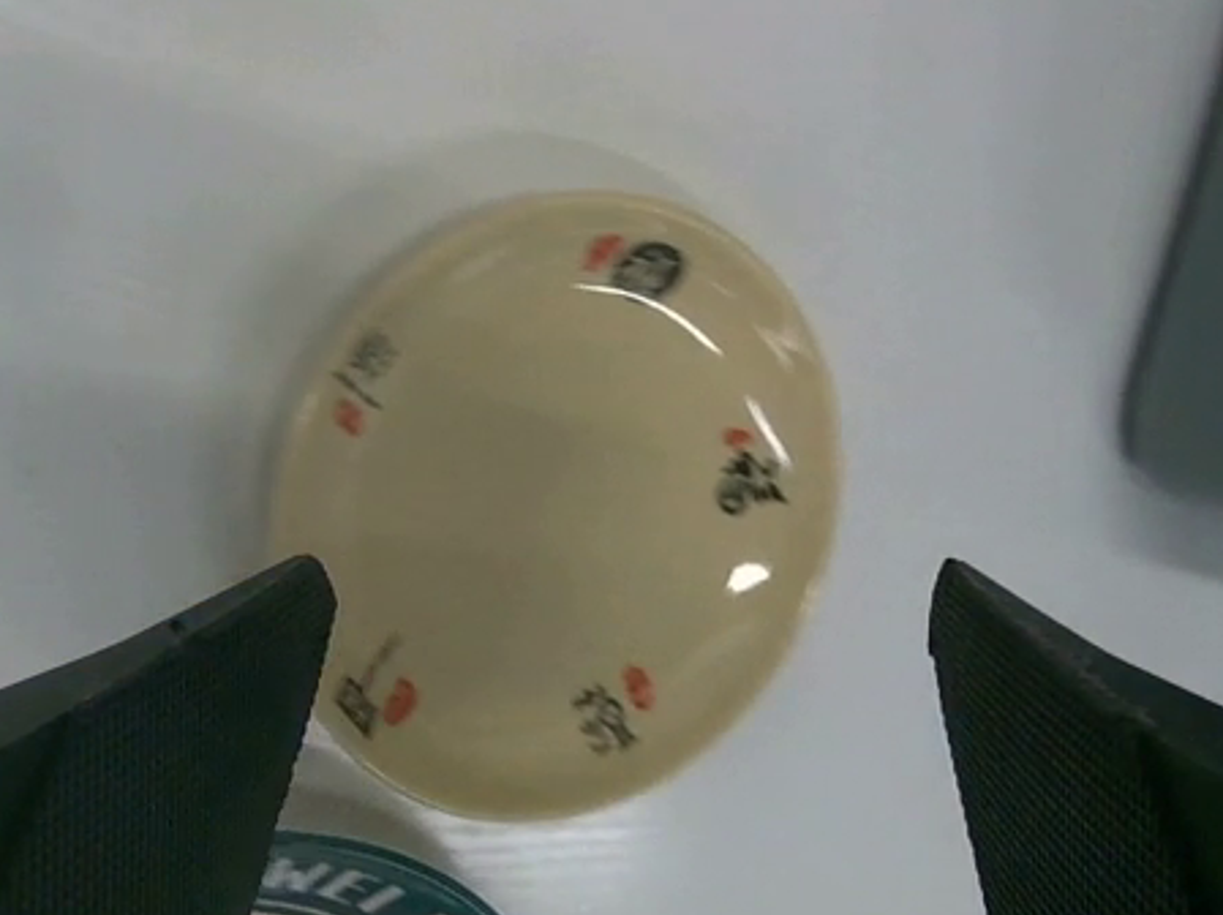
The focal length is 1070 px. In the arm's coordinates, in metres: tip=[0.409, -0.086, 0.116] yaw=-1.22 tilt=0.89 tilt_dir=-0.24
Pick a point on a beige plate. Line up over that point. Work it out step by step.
Beige plate: at (562, 450)
Going straight down, the gripper lands at: (377, 465)
Gap right in the image ≈ 0.046 m
Gap up in the image ≈ -0.001 m
Image right, in the arm's axes = (cos(yaw), sin(yaw)) = (cos(-1.22), sin(-1.22)) = (0.344, -0.939)
Image up, in the arm's axes = (-sin(yaw), cos(yaw)) = (0.939, 0.344)
Move = gap right * image right + gap up * image up = 0.046 * (0.344, -0.939) + (-0.001) * (0.939, 0.344) = (0.015, -0.044) m
Goal = tip + move = (0.409, -0.086) + (0.015, -0.044) = (0.424, -0.130) m
Distance to move = sqrt(0.015^2 + (-0.044)^2) = 0.046 m
Lined up already (within 0.02 m)? 0.046 >= 0.02, so no
